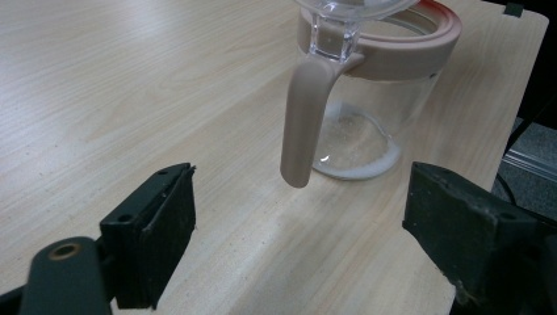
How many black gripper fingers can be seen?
Two
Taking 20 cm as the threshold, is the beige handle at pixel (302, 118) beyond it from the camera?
No
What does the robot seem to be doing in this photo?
It seems to be reaching with its open gripper to grasp the handle of a clear pitcher.
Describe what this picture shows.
An open black gripper is near a clear container with a beige handle and rim, standing on a light wood-grain table.
